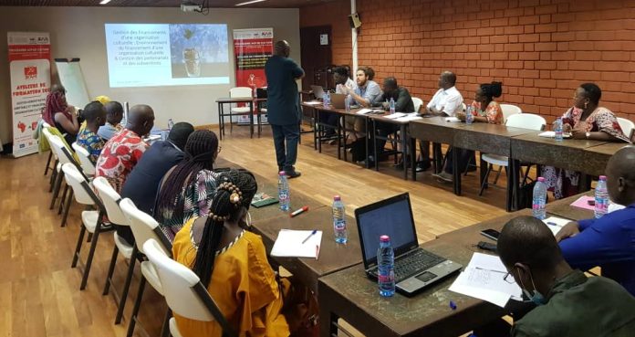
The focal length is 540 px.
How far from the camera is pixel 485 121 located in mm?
5293

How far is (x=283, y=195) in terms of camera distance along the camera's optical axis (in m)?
2.84

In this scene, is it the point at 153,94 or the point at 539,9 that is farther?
the point at 153,94

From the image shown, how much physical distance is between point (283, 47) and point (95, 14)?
17.2 feet

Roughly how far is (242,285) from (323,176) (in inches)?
169

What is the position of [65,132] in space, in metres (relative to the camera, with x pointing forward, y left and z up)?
(5.71, 2.67, 0.38)

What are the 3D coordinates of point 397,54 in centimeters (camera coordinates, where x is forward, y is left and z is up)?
(830, -123, 175)

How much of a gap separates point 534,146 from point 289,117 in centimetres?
255

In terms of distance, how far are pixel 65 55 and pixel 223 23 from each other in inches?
113

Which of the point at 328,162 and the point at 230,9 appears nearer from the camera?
the point at 328,162

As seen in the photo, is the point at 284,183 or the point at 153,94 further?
the point at 153,94

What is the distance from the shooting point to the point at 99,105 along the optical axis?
4.55 metres

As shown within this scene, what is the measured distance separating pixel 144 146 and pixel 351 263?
193cm

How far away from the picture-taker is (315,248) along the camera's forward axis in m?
2.26

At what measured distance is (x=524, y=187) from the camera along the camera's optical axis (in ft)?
14.9

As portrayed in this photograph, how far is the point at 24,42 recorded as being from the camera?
26.9ft

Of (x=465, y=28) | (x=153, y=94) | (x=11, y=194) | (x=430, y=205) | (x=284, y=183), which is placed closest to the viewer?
(x=284, y=183)

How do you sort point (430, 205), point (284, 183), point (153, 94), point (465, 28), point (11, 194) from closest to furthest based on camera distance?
1. point (284, 183)
2. point (430, 205)
3. point (11, 194)
4. point (465, 28)
5. point (153, 94)

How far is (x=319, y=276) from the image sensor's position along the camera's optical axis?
6.66 feet

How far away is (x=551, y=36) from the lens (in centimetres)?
585

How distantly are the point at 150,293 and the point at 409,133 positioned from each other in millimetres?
3187

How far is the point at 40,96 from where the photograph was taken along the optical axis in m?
8.44

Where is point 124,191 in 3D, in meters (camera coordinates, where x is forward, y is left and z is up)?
(3.04, 1.09, -0.13)
